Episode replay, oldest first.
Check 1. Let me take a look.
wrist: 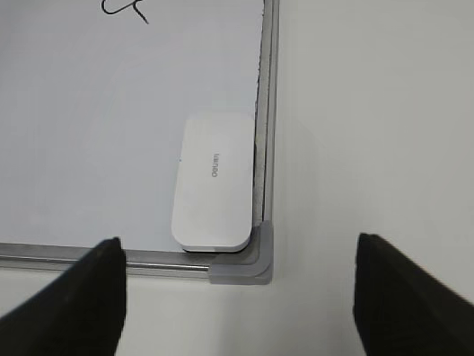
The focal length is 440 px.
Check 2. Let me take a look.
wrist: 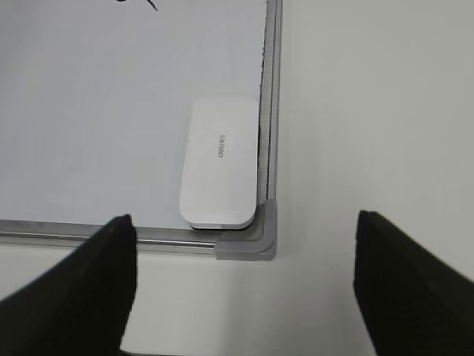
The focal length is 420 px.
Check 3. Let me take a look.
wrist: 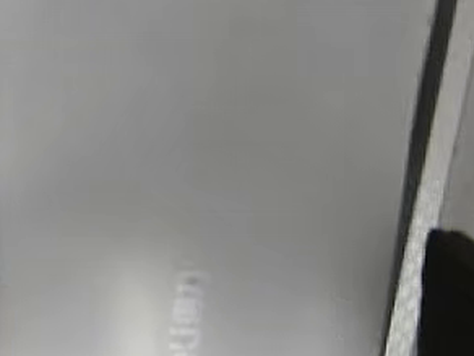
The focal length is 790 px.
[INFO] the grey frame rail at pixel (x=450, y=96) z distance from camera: 159 mm
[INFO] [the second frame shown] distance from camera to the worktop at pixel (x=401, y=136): 393 mm
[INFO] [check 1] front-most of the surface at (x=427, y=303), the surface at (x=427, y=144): the surface at (x=427, y=303)
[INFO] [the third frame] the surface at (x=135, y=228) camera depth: 122 mm
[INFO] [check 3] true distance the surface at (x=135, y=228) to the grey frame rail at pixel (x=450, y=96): 72 mm
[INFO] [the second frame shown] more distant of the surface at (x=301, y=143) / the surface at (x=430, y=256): the surface at (x=301, y=143)
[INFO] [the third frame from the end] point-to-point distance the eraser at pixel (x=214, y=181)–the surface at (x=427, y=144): 200 mm
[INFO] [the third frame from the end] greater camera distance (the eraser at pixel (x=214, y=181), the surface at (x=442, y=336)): the eraser at pixel (x=214, y=181)
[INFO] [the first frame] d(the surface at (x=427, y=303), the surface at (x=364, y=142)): 339 mm
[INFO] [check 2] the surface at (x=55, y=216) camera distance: 359 mm
